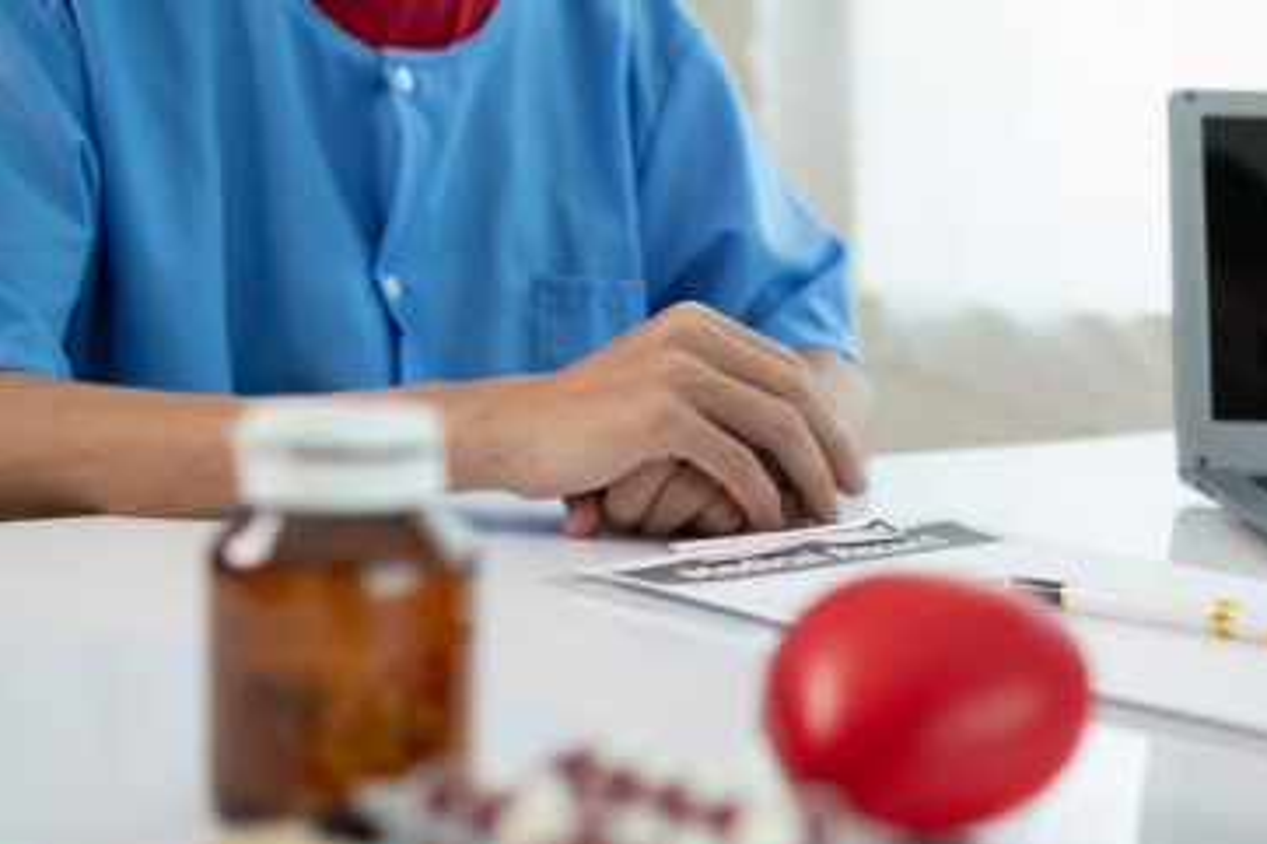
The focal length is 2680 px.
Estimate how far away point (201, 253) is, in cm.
127.0
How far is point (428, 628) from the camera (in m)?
0.61
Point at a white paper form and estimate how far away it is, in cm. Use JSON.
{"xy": [1142, 649], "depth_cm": 81.1}
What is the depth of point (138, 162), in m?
1.24
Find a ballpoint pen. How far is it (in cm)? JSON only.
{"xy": [1230, 621], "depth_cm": 82.2}
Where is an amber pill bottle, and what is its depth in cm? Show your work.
Pixel: (337, 607)
Edge pixels: (309, 814), (362, 404)
Size in the image = sqrt((362 - 309)^2 + (814 - 404)^2) = 413 px
Real size: about 9.3 cm
Distance from the camera = focal length * real size / size in the image = 2680 * 9.3 / 413 = 60.3 cm
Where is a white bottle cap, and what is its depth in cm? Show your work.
Pixel: (341, 457)
Edge pixels: (236, 457), (446, 457)
Size in the image = 446 - 236 = 210 px
Real size: about 4.6 cm
Distance from the camera = focal length * real size / size in the image = 2680 * 4.6 / 210 = 58.7 cm
